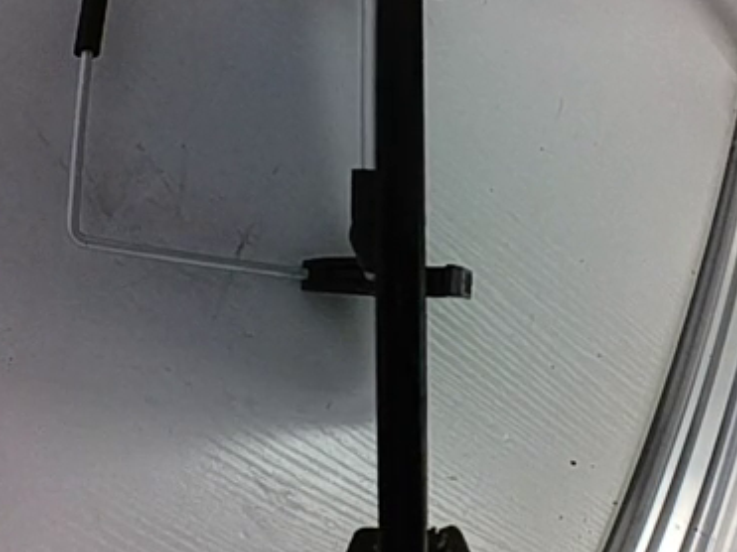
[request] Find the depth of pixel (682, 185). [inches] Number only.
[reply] 16.4
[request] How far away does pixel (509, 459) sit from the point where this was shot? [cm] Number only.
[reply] 31.7
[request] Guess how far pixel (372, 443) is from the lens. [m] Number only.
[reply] 0.285
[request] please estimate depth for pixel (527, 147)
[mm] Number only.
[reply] 353
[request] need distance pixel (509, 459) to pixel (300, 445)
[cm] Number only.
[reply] 10.8
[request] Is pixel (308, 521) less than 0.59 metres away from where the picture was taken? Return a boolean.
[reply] true
